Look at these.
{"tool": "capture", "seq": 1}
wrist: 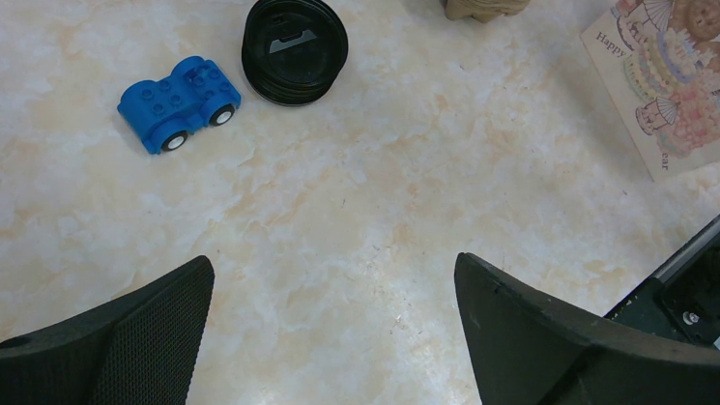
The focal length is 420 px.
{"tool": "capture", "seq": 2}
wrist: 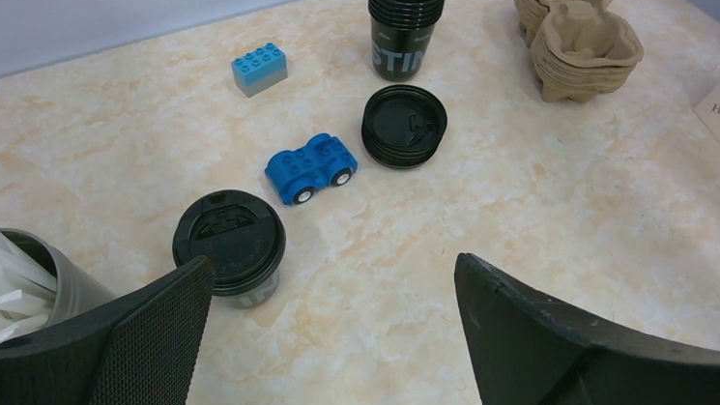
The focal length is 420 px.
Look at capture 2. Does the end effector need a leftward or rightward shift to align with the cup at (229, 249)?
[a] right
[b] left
b
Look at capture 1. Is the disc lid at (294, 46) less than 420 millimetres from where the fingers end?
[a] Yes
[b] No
a
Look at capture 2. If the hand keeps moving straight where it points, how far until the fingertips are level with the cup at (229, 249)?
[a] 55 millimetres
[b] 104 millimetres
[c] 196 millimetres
b
